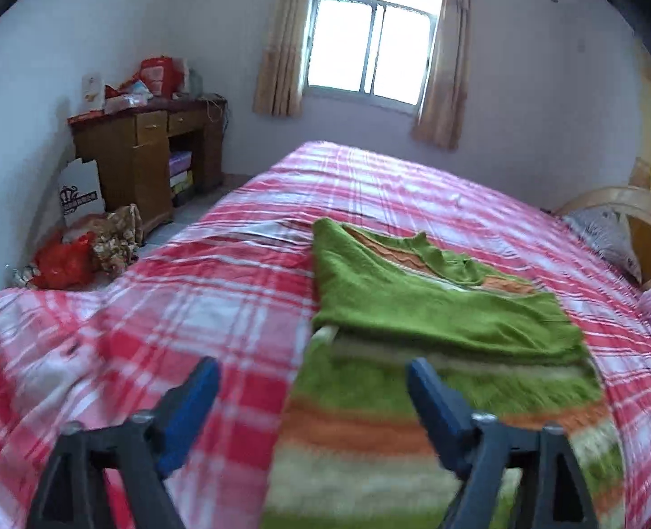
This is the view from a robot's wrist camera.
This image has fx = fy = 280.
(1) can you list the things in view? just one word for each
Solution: bed, sweater, desk, window, curtains, bags, pillow, gripper
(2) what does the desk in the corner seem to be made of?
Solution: brown wood
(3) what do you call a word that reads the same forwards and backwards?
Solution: a palindrome
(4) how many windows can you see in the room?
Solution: there is one window.
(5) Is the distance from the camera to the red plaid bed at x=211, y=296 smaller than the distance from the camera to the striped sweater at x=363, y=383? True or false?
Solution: false
